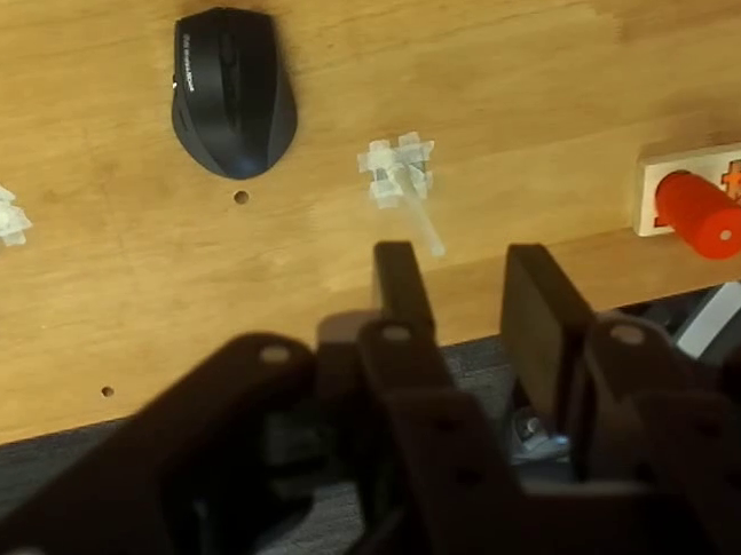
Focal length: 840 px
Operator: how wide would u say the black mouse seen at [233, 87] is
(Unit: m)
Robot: I'd estimate 0.067 m.
